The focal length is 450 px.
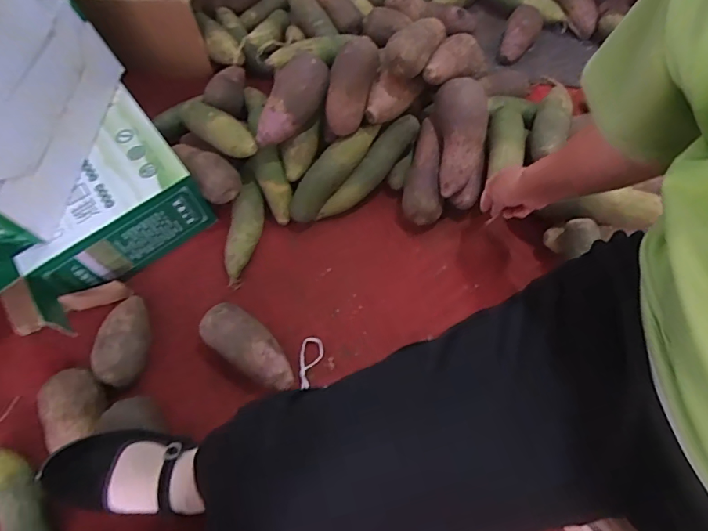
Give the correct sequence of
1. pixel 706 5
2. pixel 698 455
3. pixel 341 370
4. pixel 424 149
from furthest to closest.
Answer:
pixel 424 149, pixel 341 370, pixel 698 455, pixel 706 5

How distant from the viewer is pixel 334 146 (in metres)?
0.760

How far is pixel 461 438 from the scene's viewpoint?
0.872 ft

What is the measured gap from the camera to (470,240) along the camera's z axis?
0.752 meters

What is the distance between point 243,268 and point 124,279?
7.96 inches

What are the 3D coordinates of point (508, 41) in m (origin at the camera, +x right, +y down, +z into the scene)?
(0.313, -0.454, 0.917)

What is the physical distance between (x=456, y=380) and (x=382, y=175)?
0.565 meters

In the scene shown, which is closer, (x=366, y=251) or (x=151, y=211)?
(x=151, y=211)

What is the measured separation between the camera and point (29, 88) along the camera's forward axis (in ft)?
2.107

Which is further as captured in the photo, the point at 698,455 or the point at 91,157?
the point at 91,157

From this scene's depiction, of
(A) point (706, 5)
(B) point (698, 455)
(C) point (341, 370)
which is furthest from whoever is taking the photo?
(C) point (341, 370)

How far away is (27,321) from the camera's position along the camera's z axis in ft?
2.369

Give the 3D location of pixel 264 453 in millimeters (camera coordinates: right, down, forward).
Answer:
(-49, 103, 248)

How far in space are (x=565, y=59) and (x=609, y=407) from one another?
35.16 inches

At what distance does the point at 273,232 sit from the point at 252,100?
28.4cm

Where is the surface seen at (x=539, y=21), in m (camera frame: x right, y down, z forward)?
(0.384, -0.505, 0.938)

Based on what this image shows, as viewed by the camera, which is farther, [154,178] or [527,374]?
[154,178]

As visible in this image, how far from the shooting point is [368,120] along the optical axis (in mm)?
749

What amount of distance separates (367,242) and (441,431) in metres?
0.538

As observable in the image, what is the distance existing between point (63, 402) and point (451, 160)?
0.652m

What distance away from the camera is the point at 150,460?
0.525m

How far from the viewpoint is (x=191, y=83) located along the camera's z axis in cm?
104.2

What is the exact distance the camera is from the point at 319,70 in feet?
2.367
